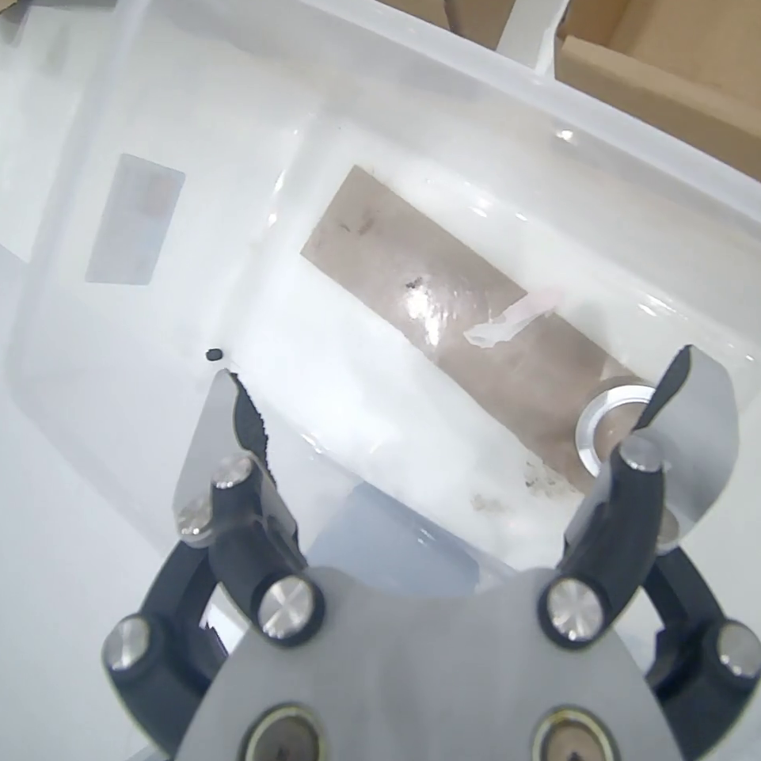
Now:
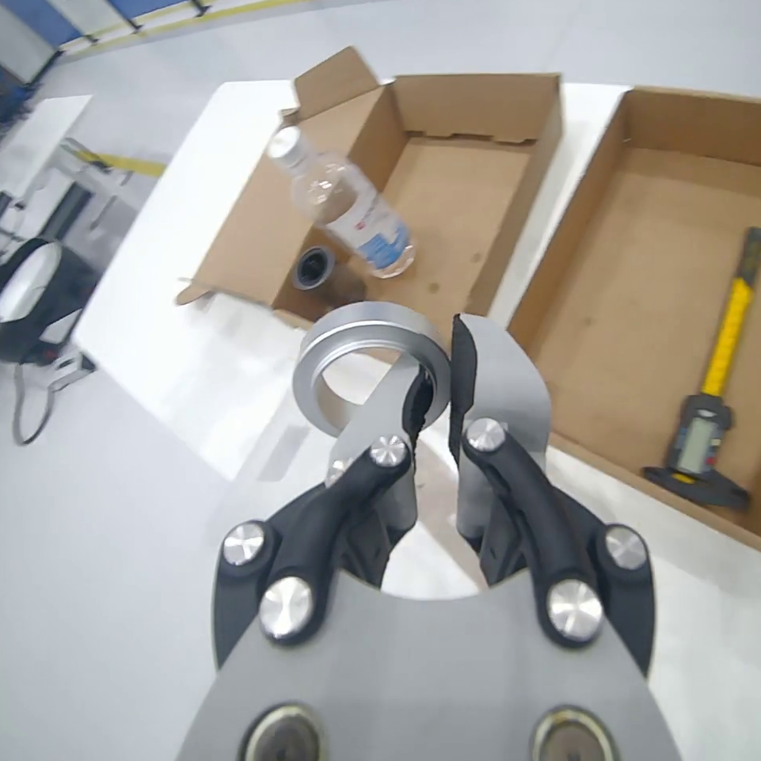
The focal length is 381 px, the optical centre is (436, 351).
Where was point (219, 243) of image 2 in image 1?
out of view
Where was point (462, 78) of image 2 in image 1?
out of view
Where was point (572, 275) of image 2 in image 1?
out of view
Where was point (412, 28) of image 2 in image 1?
out of view
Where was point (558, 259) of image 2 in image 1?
out of view
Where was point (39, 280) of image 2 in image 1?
out of view
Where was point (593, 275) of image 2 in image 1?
out of view
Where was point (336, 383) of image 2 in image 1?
[241, 117]
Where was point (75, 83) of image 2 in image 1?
out of view
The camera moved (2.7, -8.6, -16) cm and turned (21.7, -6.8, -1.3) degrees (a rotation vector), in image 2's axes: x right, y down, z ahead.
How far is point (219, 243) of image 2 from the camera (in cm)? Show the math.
Match in image 1: out of view, so can't triangulate
Estimated depth ≈ 57.0 cm
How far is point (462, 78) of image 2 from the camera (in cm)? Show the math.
Match in image 1: out of view, so can't triangulate
Estimated depth ≈ 40.3 cm
